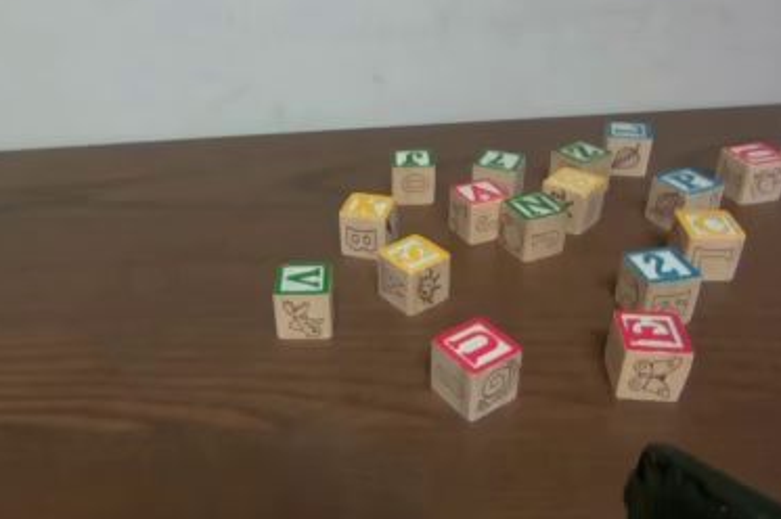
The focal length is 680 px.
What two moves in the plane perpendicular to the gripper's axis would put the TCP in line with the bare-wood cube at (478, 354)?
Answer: Right by 83 mm; down by 109 mm.
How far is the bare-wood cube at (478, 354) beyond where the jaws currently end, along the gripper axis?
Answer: About 184 mm.
